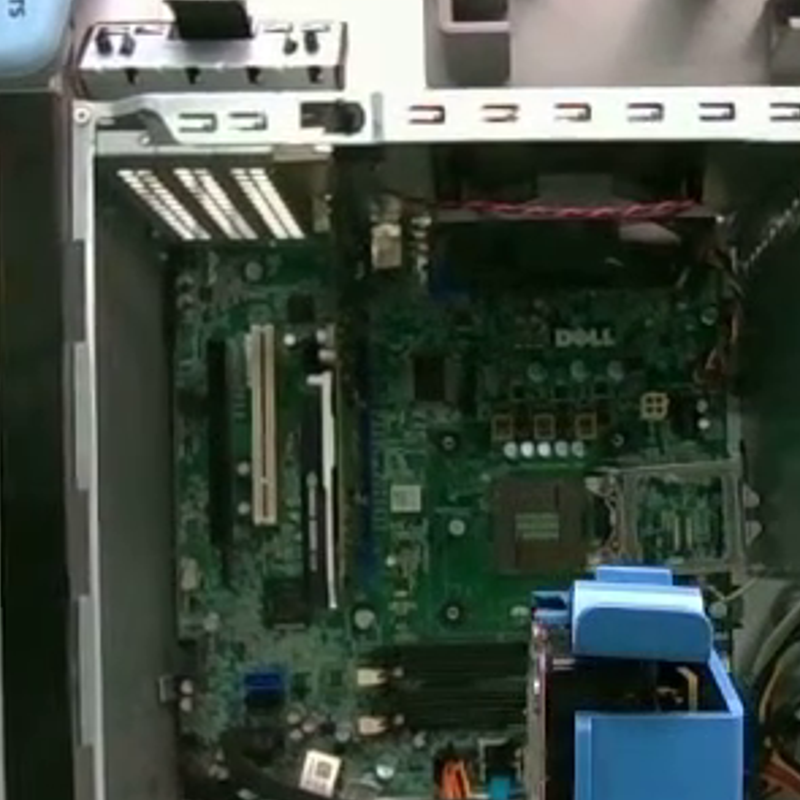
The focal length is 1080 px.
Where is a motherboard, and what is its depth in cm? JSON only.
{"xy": [424, 437], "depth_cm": 47.4}
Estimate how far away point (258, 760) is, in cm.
45.6
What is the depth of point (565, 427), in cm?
47.6
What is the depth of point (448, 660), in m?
0.47
